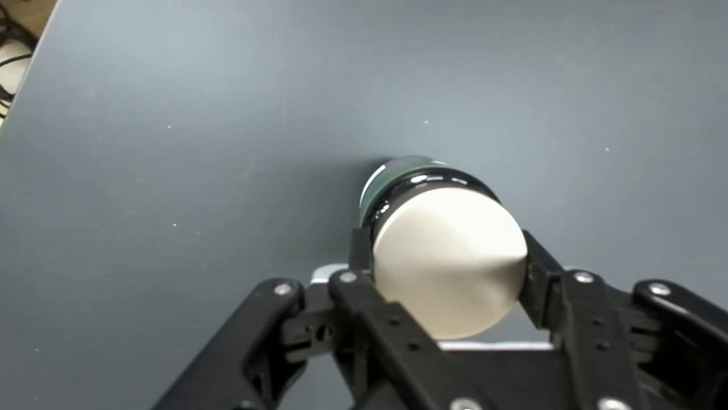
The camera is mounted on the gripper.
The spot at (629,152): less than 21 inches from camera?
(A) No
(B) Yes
B
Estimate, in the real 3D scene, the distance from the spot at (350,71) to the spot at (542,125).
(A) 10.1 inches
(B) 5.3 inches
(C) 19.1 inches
B
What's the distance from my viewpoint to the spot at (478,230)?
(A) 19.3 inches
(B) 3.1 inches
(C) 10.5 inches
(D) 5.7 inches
D
